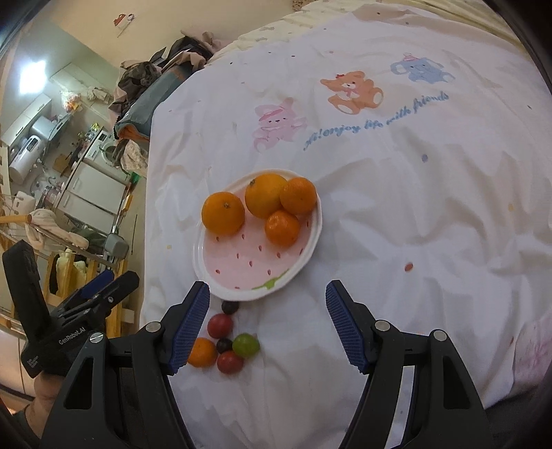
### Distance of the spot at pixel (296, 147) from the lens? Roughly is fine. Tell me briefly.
Roughly 32 centimeters.

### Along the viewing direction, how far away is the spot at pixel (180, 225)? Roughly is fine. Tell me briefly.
I'd say 37 centimeters.

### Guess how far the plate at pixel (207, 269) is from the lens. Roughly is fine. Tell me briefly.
Depth: 29 centimeters.

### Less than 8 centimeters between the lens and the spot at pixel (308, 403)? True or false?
false

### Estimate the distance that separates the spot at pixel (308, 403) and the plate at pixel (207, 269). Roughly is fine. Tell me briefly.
It's about 22 centimeters.

